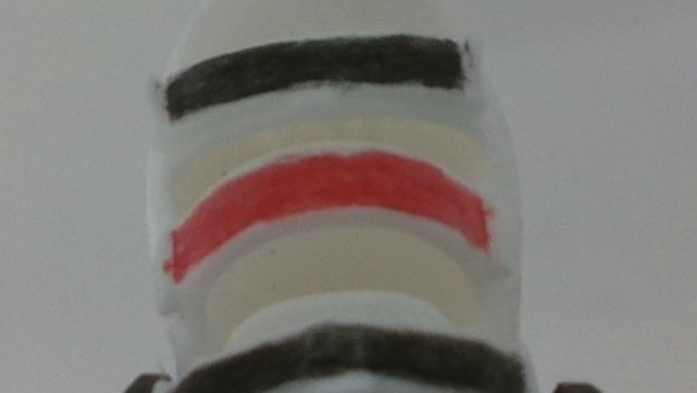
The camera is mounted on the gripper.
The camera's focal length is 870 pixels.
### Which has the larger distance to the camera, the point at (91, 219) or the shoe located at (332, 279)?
point at (91, 219)

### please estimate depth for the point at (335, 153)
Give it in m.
0.096

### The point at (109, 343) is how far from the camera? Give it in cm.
28.7

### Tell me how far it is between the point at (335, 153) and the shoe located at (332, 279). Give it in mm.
14

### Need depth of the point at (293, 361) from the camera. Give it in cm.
8.4

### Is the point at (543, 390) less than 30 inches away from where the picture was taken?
Yes

